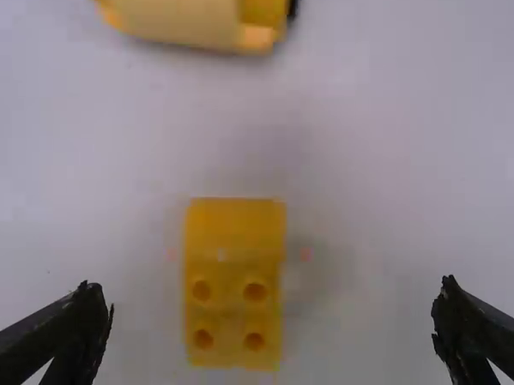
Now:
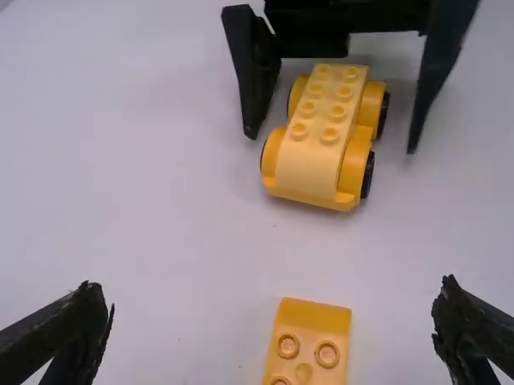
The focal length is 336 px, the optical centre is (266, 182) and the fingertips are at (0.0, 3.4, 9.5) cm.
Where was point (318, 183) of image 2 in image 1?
[205, 16]
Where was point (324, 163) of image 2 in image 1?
out of view
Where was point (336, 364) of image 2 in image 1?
[266, 294]
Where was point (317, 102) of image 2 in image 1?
out of view
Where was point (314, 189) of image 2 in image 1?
[200, 27]
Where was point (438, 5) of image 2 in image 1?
out of view
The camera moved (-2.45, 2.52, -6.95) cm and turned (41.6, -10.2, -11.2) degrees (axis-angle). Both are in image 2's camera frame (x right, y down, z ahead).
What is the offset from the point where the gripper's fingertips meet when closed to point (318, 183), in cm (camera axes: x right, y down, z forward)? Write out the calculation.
Same point in image 1: (205, 16)
Lens distortion: small
Without the rotation = (205, 16) rotated by (-41.6, 10.2, 11.2) degrees = (277, 271)
Disparity in y = 271 - 183 = 88 px
Pixels from centre = 271 - 182 = 89 px
Depth = (focal length * move down - pixels from centre * move ahead) / disparity = (336 * 2.52 - 89 * (-6.95)) / 88 = (846.72 - (-618.55)) / 88 = 1465.27 / 88 = 16.7 cm
Right of the camera = (x - centre x) * depth / focal length = (318 - 266) * 16.7 / 336 = 2.6 cm
Down from the camera = (y - centre y) * depth / focal length = (183 - 182) * 16.7 / 336 = 0.0 cm
From the fingertips = (right, down, depth) - fingertips = (2.6, 0.0, 16.7) - (0.0, 3.4, 9.5) = (2.6, -3.4, 7.2) cm
Would the fingertips close on that exact spot? no
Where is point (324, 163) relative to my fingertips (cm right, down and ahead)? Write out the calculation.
Same point in image 1: out of view, so can't triangulate
Depth: about 16.6 cm
Right of the camera = (x - centre x) * depth / focal length = (324 - 266) * 16.6 / 336 = 2.9 cm
Down from the camera = (y - centre y) * depth / focal length = (163 - 182) * 16.6 / 336 = -0.9 cm
From the fingertips = (right, down, depth) - fingertips = (2.9, -0.9, 16.6) - (0.0, 3.4, 9.5) = (2.9, -4.3, 7.1) cm
Would the fingertips close on that exact spot? no
